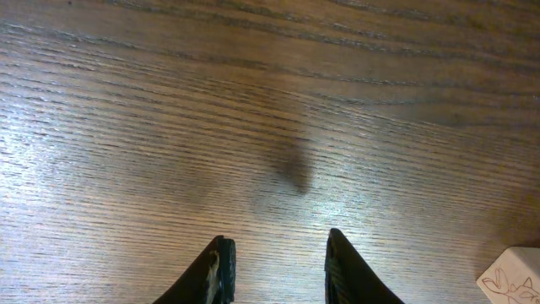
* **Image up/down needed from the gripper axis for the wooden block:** Down
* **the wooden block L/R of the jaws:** Right
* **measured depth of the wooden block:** 13.5 cm
